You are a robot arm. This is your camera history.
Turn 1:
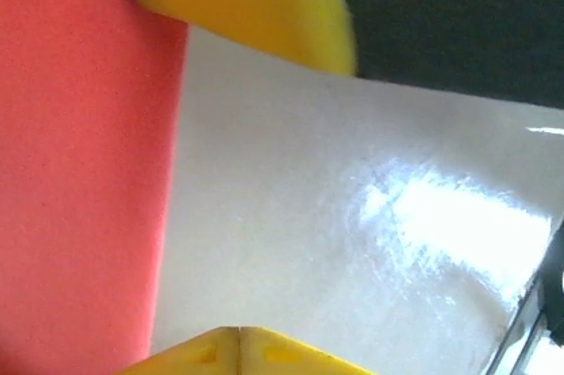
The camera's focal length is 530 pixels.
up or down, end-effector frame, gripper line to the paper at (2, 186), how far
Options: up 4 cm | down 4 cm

up 4 cm

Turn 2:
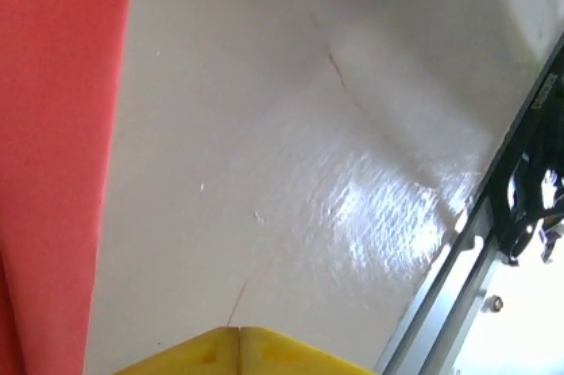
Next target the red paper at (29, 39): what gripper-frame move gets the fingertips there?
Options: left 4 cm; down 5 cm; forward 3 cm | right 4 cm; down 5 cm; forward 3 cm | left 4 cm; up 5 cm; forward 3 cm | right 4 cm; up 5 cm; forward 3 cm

left 4 cm; up 5 cm; forward 3 cm

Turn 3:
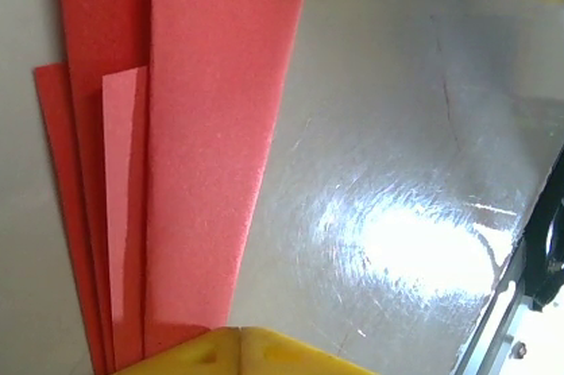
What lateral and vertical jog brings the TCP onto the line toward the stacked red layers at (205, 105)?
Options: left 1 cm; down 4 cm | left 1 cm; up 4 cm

left 1 cm; up 4 cm

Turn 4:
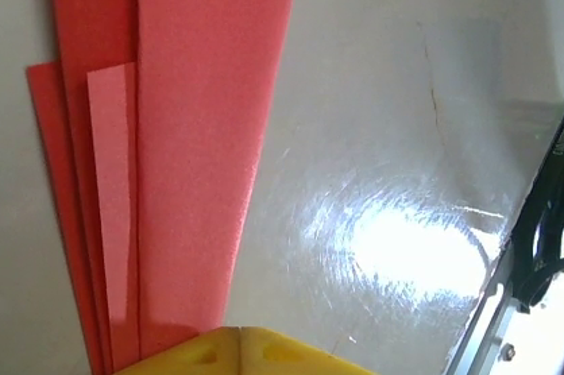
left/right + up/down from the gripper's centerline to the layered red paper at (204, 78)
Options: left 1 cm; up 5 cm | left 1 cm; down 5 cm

left 1 cm; up 5 cm

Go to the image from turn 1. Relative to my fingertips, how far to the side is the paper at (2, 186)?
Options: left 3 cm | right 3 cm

left 3 cm

